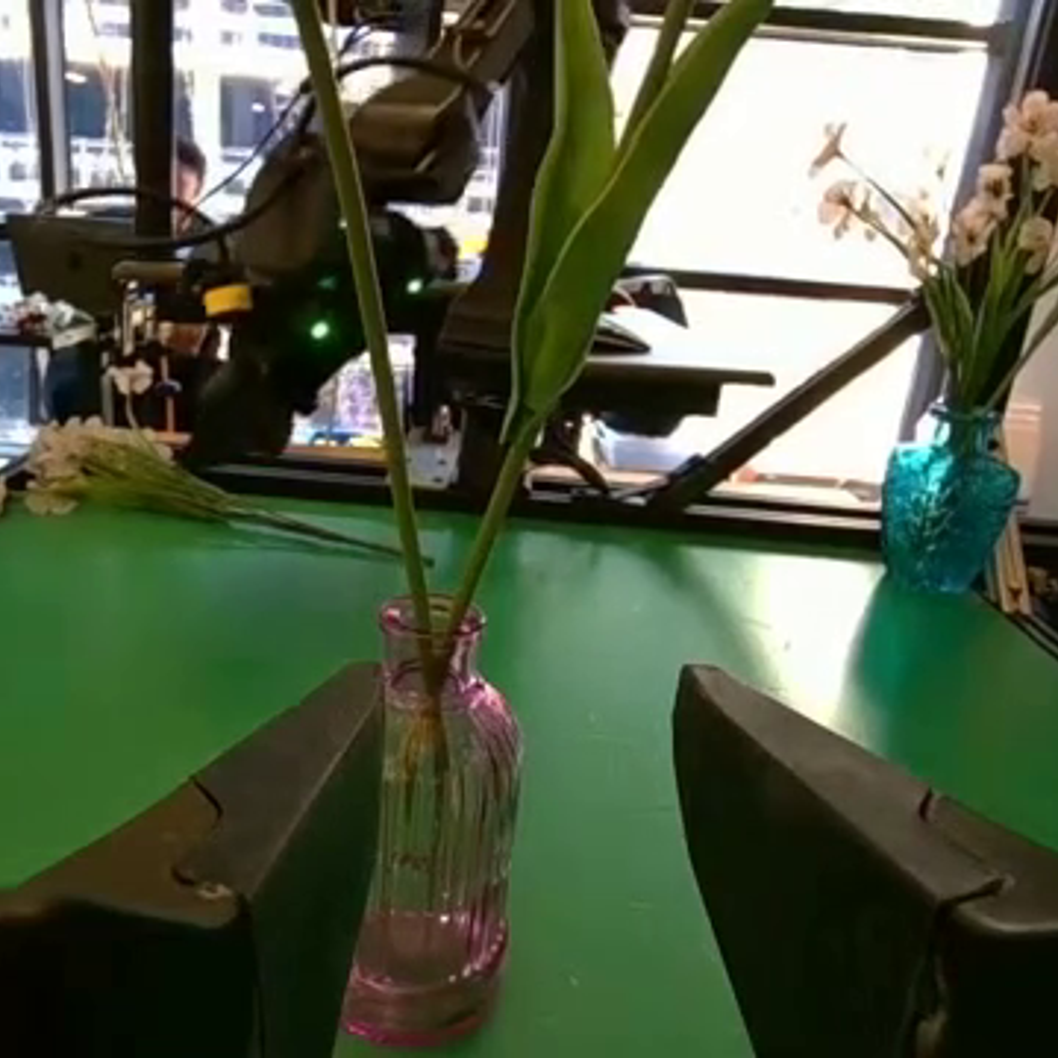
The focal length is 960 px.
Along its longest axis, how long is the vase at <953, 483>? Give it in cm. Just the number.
13.1

